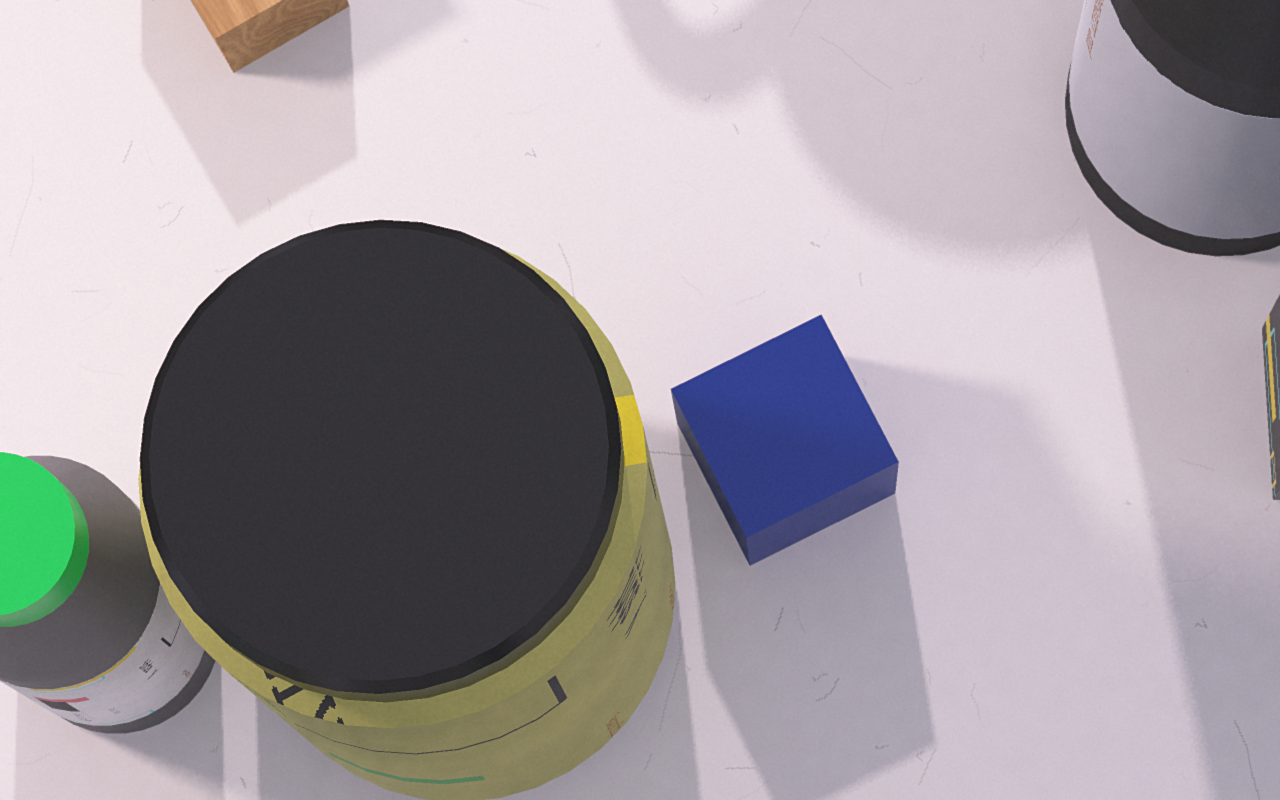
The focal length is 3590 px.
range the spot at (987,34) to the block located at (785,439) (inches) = 4.4
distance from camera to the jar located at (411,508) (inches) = 23.9
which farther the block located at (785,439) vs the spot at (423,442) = block located at (785,439)
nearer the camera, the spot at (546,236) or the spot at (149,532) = spot at (149,532)
